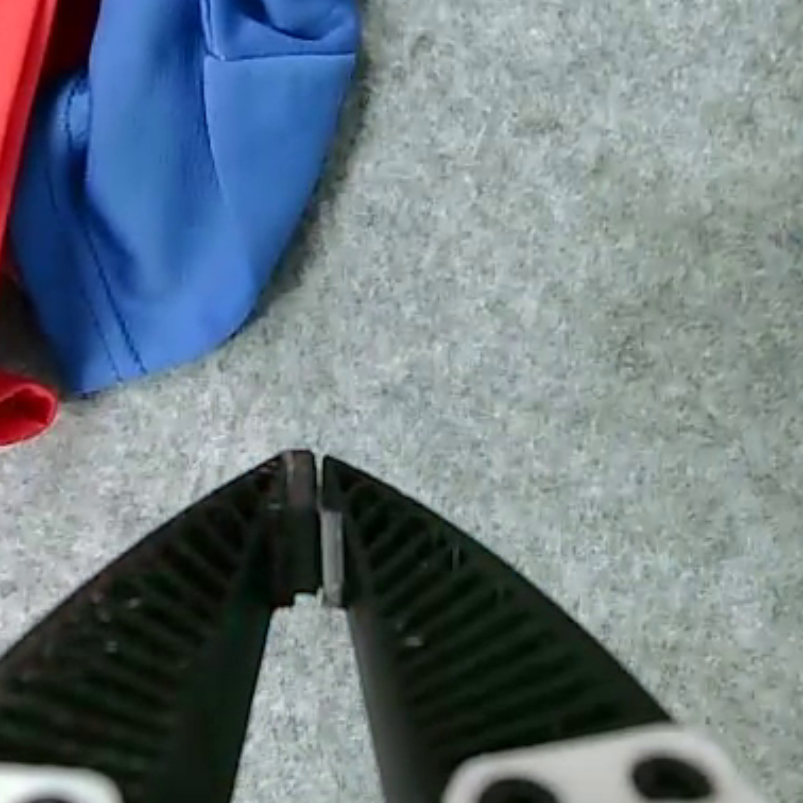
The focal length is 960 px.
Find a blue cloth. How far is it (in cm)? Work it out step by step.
Pixel: (175, 154)
Edge pixels: (62, 76), (333, 130)
Size in pixels = sqrt((333 - 62)**2 + (130 - 76)**2) = 276 px
Actual size ~ 5.8 cm
Depth = focal length * actual size / size in pixels = 960 * 5.8 / 276 = 20.2 cm
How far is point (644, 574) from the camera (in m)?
0.236
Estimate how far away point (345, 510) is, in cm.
12.0
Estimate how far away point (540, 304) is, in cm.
23.3
